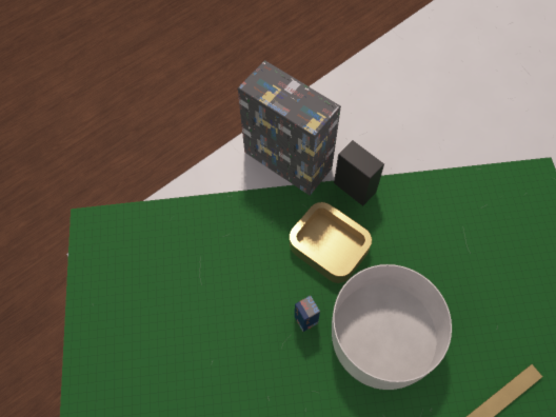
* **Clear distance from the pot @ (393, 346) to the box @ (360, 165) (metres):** 0.107 m
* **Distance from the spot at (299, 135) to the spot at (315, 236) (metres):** 0.149 m
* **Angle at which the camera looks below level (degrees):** 65°
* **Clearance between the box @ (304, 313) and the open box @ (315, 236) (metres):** 0.045 m
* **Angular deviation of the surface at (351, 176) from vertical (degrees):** 0°
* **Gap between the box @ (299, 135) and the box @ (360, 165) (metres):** 0.015 m
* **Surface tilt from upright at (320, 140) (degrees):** 0°
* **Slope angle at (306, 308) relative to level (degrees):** 0°
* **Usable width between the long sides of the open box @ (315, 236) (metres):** 0.059 m
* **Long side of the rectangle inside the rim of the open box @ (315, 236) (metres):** 0.075 m
